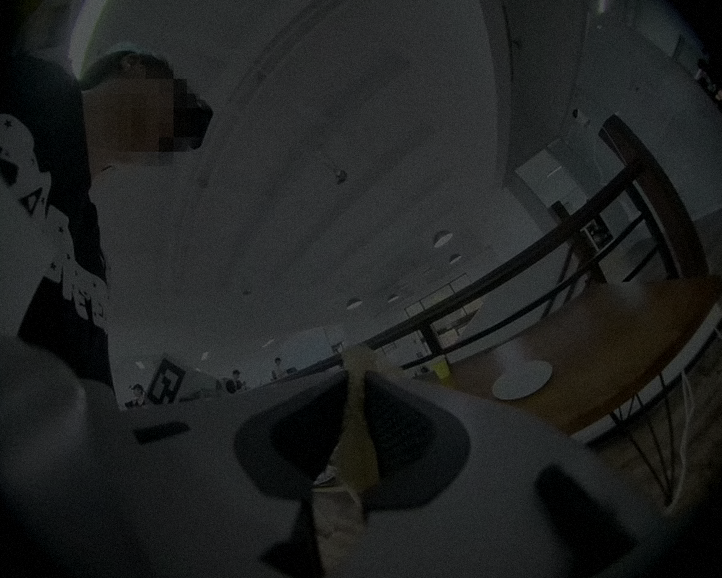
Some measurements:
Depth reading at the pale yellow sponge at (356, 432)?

Depth: 0.3 feet.

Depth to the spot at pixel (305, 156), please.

Close to 7.6 feet.

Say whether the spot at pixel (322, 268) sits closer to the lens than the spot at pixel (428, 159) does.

no

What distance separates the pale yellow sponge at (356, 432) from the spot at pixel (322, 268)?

Just about 17.6 feet.

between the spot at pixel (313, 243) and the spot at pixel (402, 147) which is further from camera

Farther: the spot at pixel (313, 243)

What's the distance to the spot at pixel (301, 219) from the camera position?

It's roughly 11.4 feet from the lens.

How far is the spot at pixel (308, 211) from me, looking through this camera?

The depth is 11.2 feet.

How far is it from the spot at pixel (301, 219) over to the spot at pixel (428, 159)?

Somewhere around 9.9 feet.

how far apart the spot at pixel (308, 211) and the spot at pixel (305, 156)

It comes to 3.9 feet.

